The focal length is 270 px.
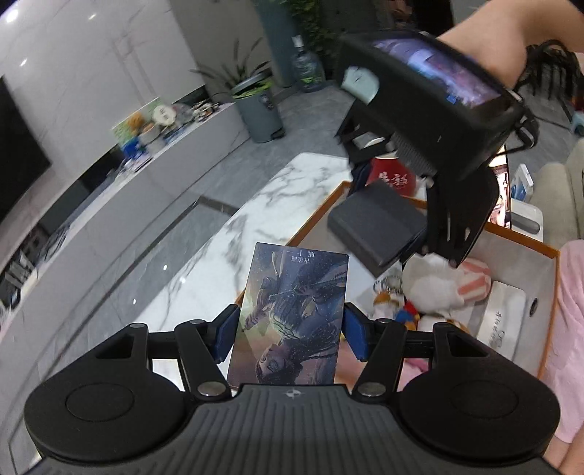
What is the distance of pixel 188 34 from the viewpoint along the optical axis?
1.38 m

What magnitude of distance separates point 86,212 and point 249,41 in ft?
5.70

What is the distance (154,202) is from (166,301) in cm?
126.8

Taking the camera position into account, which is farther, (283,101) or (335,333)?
(283,101)

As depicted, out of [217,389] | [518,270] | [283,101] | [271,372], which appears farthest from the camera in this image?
[283,101]

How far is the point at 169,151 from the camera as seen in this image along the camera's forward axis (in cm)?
144.5

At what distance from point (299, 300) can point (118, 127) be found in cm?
178.8

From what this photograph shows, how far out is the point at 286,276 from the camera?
0.434ft

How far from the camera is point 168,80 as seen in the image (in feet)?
4.75

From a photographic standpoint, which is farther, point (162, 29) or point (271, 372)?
point (162, 29)

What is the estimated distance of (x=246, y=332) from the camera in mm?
123

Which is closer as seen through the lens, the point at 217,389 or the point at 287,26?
the point at 217,389

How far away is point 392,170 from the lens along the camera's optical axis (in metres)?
0.36

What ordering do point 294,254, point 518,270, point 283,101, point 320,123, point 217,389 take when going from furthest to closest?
point 283,101, point 320,123, point 518,270, point 294,254, point 217,389

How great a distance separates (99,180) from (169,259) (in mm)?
823

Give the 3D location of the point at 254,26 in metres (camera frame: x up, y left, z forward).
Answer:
(1.766, 0.312, 1.681)

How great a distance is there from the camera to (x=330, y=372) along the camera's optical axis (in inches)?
4.39

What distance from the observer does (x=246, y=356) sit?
11.8 cm

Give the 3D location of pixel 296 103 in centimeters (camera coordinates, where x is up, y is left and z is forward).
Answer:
(117.9, -2.5, 209.3)

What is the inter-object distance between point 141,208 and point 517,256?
168.1cm

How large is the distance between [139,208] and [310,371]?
5.312 feet

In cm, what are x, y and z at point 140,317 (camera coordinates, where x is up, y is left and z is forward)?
(-13.6, 28.1, 43.0)

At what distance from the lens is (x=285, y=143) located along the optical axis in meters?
1.62
